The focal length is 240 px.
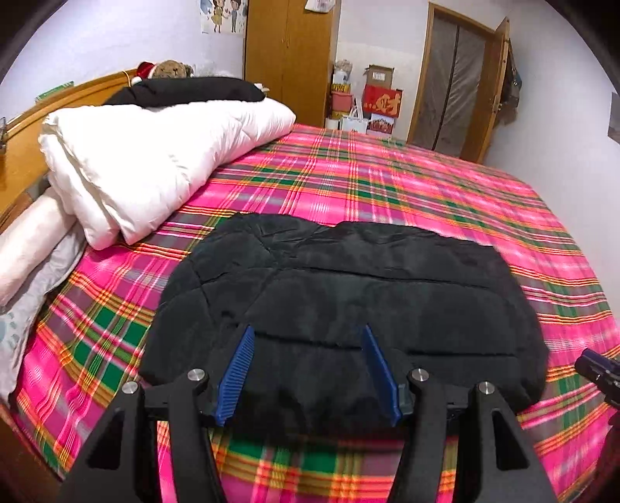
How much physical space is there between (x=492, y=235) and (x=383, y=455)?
59.4cm

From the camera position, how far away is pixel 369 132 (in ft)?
7.139

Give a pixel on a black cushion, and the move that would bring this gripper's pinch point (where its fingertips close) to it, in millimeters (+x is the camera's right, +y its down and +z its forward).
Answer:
[186, 91], offset (-325, -509, 325)

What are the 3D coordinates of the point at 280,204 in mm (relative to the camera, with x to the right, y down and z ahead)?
(-55, -132, 499)

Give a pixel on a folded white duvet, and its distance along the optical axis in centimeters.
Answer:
(155, 155), 38.1 centimeters

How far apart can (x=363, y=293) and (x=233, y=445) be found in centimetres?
20.6

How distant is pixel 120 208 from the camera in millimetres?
323

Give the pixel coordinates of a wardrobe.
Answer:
[287,58]

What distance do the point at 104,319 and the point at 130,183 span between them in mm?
248

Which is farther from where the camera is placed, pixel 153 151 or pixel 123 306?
pixel 153 151

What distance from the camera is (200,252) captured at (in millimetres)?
253

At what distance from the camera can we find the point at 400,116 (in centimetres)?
209.9

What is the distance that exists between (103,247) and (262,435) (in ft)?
1.443

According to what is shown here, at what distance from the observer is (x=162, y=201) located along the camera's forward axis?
39.9 cm

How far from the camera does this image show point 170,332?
0.613 feet

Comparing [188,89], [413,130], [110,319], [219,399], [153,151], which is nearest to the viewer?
[219,399]

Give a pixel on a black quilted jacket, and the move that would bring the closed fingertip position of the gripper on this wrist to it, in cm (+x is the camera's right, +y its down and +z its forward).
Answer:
(349, 306), offset (3.7, 0.0, 6.6)

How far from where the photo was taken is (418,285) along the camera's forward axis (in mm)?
210

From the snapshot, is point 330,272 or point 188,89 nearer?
point 330,272

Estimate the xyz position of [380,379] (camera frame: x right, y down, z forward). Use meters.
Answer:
(0.030, 0.046, 0.085)

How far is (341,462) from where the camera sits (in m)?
0.181
